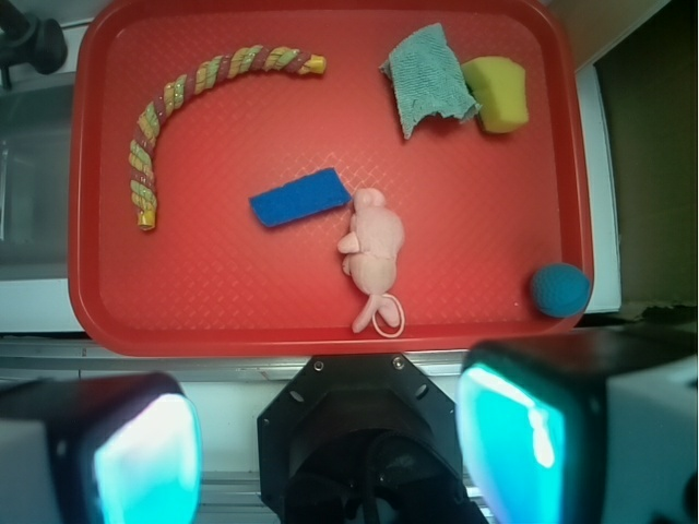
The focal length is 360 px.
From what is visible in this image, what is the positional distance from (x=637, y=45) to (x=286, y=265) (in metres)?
0.334

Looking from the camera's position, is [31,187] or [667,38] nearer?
[667,38]

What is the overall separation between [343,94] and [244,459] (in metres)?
0.300

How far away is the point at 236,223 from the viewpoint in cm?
28.1

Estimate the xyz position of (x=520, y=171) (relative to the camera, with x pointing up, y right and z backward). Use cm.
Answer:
(7.9, 15.6, -29.1)

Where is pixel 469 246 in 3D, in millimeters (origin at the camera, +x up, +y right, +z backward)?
(17, 110, -286)

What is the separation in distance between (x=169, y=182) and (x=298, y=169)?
0.102 metres

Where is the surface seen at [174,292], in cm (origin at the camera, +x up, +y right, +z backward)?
(-1.9, -12.2, -27.6)

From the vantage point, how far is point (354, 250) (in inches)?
10.26

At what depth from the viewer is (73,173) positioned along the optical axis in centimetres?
26.5

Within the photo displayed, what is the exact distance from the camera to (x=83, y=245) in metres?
0.266

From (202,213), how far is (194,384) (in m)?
0.134

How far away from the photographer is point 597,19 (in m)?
0.255

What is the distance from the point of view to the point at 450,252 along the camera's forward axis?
28.6 cm

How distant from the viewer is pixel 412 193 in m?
0.287

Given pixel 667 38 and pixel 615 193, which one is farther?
pixel 615 193

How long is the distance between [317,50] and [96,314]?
0.273 meters

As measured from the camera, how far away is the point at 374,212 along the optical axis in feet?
0.849

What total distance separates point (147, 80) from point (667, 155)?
415mm

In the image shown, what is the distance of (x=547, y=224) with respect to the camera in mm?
290
